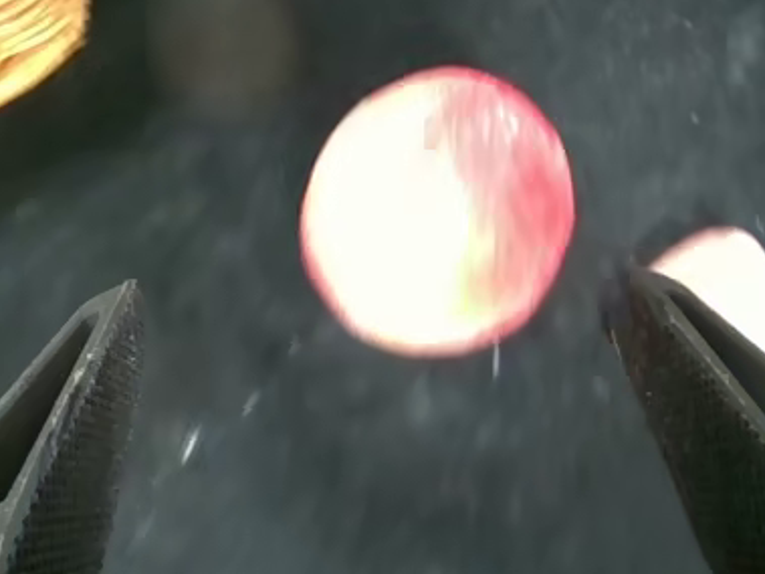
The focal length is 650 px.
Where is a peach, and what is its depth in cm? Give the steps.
Pixel: (439, 211)
Endpoints: (319, 153), (556, 271)
Apparent size = √((556 - 319)² + (271 - 153)²) = 265 px
True size ≈ 6.6 cm
Depth = focal length × true size / apparent size = 650 × 6.6 / 265 = 16.2 cm
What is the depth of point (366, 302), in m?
0.163
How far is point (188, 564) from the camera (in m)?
0.201
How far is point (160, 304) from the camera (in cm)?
19.5
